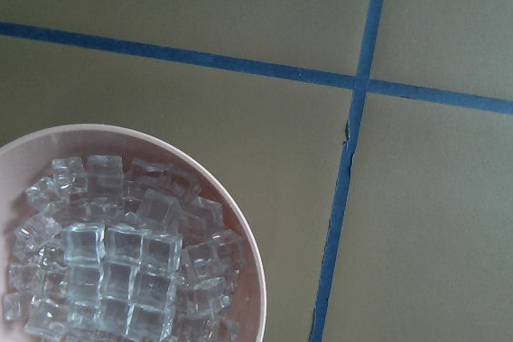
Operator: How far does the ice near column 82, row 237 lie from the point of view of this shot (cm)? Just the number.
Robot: 28.3
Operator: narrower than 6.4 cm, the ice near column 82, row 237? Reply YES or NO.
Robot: YES
